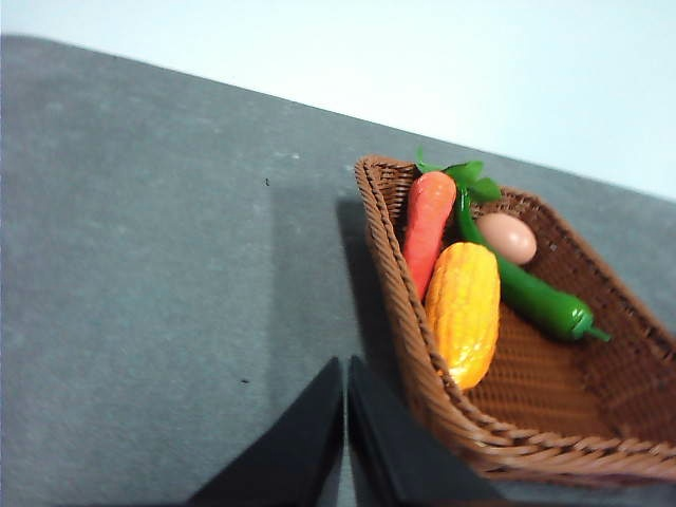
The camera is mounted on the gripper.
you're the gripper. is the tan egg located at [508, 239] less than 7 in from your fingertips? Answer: No.
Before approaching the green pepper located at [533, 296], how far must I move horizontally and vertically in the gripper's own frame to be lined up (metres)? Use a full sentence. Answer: Aligning the claw with the green pepper located at [533, 296] in the tool frame takes 0.140 m to the right and 0.085 m down.
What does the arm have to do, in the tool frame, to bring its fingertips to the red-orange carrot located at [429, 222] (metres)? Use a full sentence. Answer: In the gripper frame, the offset from the fingertips to the red-orange carrot located at [429, 222] is 0.064 m to the right, 0.037 m down and 0.255 m forward.
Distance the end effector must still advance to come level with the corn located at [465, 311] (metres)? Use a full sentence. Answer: Counting only the direction the gripper points, the corn located at [465, 311] is ahead of the jaw tips by 0.147 m.
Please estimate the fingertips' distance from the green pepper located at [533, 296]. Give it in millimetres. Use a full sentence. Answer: Measured at the fingertips, my distance to the green pepper located at [533, 296] is 276 mm.
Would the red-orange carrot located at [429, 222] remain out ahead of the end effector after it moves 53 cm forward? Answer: No.
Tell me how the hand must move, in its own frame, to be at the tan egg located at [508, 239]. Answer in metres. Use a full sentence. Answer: In the end effector's own frame, reaching the tan egg located at [508, 239] takes a move of 0.140 m to the right, 0.063 m down and 0.291 m forward.
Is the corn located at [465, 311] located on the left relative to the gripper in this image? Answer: No.
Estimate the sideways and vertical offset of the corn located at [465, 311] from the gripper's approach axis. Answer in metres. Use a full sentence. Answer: The in-plane displacement from the gripper axis to the corn located at [465, 311] amounts to 0.069 m to the right and 0.059 m down.
